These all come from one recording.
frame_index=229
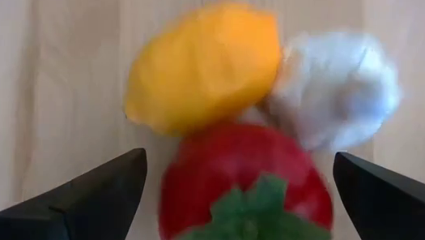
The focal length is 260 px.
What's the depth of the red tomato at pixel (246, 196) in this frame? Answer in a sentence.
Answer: Its depth is about 3.2 inches.
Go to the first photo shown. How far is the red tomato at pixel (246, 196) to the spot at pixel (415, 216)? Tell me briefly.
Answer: About 1.8 inches apart.
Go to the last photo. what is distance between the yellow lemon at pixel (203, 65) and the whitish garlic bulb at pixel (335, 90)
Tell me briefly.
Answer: ~2.0 inches
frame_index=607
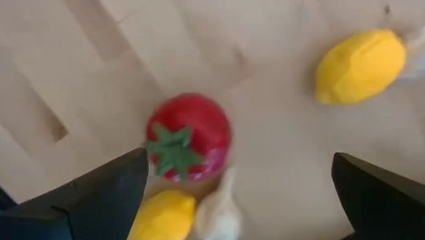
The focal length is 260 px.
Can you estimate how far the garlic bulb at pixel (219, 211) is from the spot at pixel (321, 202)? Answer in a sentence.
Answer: That's roughly 4.3 inches.
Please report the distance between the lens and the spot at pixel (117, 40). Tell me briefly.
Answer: Roughly 8.7 inches from the viewpoint.
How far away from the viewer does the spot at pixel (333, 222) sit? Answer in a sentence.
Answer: I'd say 10.7 inches.
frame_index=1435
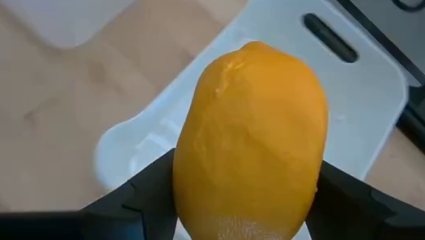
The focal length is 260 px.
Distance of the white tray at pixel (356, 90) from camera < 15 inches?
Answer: yes
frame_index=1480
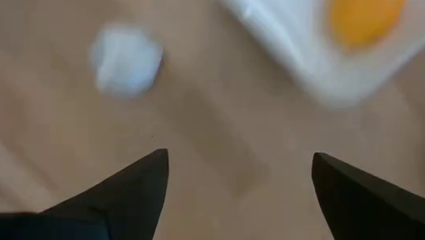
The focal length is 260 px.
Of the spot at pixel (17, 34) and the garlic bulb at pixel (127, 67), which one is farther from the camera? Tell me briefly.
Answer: The spot at pixel (17, 34), I'd say.
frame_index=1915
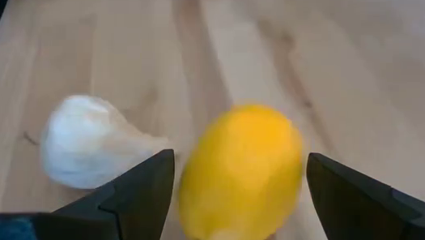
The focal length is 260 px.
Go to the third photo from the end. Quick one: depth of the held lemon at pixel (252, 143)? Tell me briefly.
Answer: Approximately 2.8 inches.
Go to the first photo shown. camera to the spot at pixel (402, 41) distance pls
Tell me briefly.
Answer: 5.8 inches, roughly.
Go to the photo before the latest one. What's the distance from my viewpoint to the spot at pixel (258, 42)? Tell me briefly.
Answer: Roughly 9.2 inches from the viewpoint.
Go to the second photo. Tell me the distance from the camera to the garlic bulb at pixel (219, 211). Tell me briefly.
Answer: 9.0 inches.
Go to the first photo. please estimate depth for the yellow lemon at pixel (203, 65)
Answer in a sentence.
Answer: It's 3.9 inches away.
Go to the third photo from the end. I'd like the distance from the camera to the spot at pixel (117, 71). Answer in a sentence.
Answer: Its depth is about 9.1 inches.
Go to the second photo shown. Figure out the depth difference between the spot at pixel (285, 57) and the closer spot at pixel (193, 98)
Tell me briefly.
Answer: 1.3 inches farther.
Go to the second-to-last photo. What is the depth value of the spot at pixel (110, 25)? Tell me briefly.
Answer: About 9.4 inches from the camera.
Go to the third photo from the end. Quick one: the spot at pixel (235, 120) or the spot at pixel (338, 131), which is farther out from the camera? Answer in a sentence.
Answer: The spot at pixel (338, 131) is the farther one.
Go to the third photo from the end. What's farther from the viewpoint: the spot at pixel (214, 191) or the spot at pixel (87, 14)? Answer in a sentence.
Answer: That would be the spot at pixel (87, 14).
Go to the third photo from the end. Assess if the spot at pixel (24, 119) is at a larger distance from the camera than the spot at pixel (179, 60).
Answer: no
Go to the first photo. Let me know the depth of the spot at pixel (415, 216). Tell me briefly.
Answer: About 2.7 inches.
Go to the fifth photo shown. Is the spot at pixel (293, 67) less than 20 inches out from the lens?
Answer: yes
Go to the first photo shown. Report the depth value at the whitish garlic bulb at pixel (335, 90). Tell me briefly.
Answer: About 3.9 inches.
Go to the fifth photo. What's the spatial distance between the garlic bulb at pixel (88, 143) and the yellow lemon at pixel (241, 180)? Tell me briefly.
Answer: Roughly 2.8 inches in a straight line.
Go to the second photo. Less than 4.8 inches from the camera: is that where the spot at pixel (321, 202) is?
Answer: no
